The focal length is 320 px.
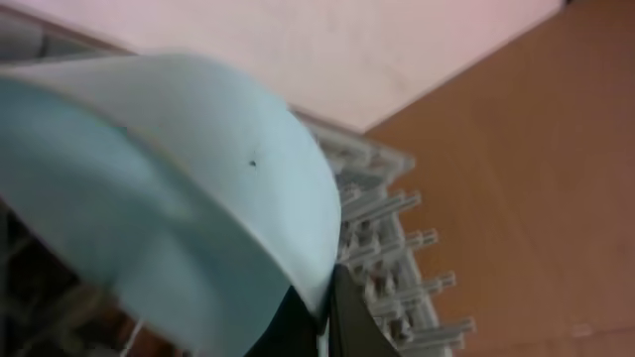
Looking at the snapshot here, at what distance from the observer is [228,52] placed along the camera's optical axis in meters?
0.33

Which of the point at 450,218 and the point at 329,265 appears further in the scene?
the point at 450,218

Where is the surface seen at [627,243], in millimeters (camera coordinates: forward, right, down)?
(411, 402, 85)

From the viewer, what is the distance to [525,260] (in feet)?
1.52

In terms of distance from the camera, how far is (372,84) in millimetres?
485

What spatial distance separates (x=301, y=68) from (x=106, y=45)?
0.856ft

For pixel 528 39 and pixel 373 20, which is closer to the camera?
pixel 373 20

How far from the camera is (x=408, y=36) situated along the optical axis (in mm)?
410

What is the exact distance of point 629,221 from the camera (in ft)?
1.35

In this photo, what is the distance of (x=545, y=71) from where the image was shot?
47.6 cm

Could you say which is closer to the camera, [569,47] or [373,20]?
[373,20]

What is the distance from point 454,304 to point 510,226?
14.8 cm

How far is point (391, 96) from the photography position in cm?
54.0

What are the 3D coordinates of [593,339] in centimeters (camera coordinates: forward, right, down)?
(41.7, 36.4, 21.2)

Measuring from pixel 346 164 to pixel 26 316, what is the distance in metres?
0.29

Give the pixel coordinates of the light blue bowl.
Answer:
(169, 179)

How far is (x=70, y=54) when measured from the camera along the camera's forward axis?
145mm

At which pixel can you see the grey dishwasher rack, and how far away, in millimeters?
[389, 231], 479 millimeters

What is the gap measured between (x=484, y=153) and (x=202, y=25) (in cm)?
44.3
